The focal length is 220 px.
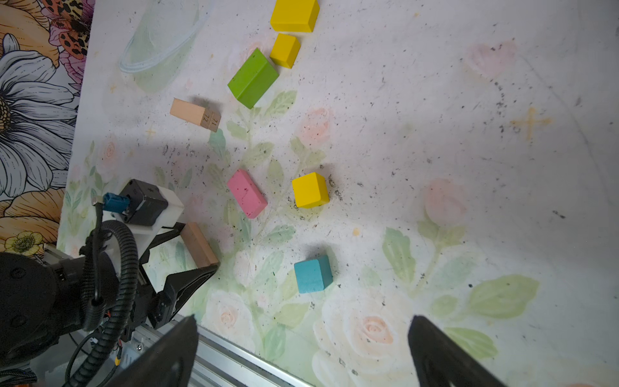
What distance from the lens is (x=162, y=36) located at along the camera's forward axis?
0.413 meters

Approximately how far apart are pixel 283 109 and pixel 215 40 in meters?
0.187

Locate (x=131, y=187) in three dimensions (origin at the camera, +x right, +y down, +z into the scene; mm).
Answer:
(-172, -16, 216)

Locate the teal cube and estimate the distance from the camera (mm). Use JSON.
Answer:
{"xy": [313, 272], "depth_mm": 223}

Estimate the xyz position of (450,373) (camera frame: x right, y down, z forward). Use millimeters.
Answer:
(45, 49, 67)

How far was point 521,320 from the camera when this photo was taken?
0.178 metres

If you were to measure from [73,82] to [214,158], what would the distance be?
571 mm

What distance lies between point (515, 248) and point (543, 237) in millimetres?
20

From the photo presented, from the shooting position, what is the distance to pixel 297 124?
0.278 m

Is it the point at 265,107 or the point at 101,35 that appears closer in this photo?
the point at 265,107

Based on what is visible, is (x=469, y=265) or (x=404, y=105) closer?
(x=469, y=265)

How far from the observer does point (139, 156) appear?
416 millimetres

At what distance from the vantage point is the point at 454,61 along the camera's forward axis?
0.211 meters

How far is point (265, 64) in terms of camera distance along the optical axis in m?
0.271

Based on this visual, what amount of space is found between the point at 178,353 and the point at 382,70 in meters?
0.281

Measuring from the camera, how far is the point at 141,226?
8.41 inches

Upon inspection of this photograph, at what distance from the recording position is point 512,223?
185 mm

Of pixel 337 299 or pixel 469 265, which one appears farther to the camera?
pixel 337 299
